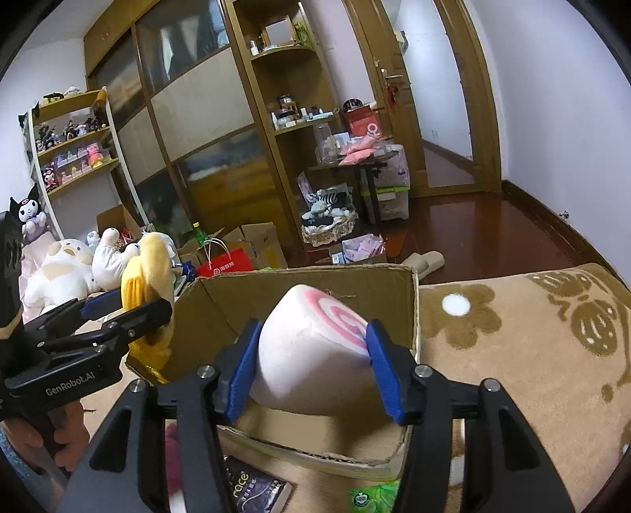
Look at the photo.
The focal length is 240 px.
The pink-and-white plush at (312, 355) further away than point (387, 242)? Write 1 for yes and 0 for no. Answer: 0
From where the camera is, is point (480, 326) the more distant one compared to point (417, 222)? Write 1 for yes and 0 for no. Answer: 0
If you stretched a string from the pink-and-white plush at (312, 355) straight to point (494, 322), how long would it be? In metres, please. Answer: 0.24 m
